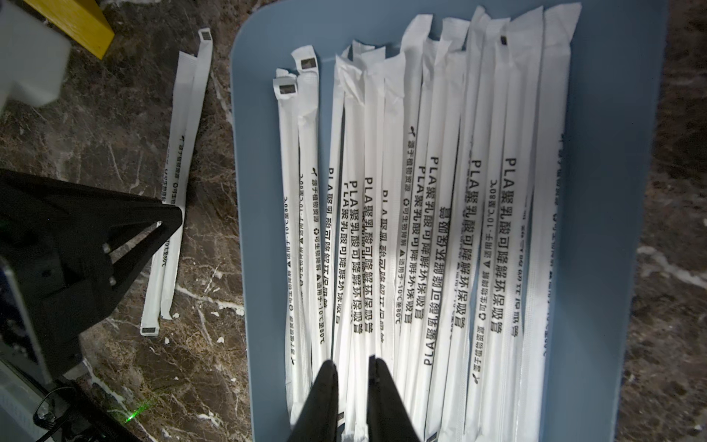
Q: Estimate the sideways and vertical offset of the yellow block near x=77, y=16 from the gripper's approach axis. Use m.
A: To line the gripper up with the yellow block near x=77, y=16 in its own frame, it should move 0.231 metres left and 0.143 metres up.
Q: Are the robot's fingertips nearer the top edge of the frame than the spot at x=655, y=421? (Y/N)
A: Y.
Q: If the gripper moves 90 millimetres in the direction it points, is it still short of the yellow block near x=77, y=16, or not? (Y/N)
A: Y.
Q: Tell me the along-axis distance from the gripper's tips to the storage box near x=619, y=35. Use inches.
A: 2.4 inches in the pointing direction.
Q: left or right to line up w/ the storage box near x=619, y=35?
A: From what I can see, right.
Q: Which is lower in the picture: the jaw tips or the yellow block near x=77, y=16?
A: In the picture, the jaw tips appear lower than the yellow block near x=77, y=16.
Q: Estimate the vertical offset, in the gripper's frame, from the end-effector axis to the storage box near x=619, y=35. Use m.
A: In gripper coordinates, the vertical correction needed to align with the storage box near x=619, y=35 is 0.108 metres up.
